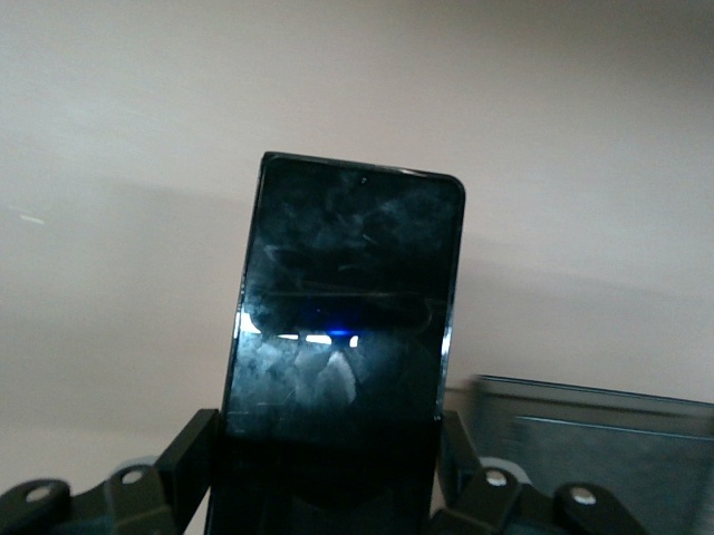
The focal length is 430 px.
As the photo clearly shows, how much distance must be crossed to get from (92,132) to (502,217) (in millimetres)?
287

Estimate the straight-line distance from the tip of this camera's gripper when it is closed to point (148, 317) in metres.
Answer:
0.19

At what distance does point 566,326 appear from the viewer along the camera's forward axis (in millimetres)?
347

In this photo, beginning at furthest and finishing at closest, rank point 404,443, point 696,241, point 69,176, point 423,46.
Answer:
1. point 696,241
2. point 423,46
3. point 69,176
4. point 404,443

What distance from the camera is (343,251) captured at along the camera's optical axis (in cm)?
14.2

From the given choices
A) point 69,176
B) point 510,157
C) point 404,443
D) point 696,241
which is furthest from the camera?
point 696,241

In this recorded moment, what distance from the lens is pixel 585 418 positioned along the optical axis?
357 millimetres

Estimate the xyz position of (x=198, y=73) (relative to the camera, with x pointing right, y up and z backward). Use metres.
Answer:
(-0.105, 0.127, -0.277)

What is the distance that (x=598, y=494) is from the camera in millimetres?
99

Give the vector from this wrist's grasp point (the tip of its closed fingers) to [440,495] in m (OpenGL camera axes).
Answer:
(0.048, -0.044, -0.033)

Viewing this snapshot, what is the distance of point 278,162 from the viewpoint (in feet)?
0.47

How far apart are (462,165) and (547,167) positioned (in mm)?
68

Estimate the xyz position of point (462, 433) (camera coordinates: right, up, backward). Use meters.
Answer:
(0.032, -0.051, -0.133)

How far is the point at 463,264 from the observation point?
325 millimetres

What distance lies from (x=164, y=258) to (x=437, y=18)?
0.25 metres

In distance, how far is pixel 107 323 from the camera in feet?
0.95

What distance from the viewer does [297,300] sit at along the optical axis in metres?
0.14

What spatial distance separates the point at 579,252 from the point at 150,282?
1.049ft

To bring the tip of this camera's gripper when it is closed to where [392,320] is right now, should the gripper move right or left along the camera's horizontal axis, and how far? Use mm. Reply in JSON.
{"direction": "right", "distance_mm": 21}

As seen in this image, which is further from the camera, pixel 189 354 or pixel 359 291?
pixel 189 354

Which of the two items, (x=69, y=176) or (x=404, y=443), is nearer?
(x=404, y=443)

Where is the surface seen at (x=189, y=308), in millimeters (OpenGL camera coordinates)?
(-117, -27, -296)

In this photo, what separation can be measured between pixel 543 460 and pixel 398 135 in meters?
0.29

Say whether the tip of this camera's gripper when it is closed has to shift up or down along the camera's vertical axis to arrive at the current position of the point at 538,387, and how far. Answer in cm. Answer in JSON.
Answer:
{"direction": "down", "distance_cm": 3.6}

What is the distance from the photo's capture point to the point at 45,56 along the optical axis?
262 mm

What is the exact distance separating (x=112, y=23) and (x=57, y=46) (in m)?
0.04

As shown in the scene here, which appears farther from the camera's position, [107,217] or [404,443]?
[107,217]
